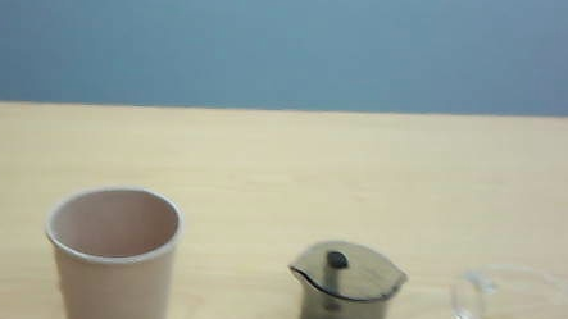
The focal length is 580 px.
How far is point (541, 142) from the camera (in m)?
0.706
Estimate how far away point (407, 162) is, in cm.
63.1
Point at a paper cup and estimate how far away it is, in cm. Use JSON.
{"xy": [112, 235], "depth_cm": 35.5}
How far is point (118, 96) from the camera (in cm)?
158.3
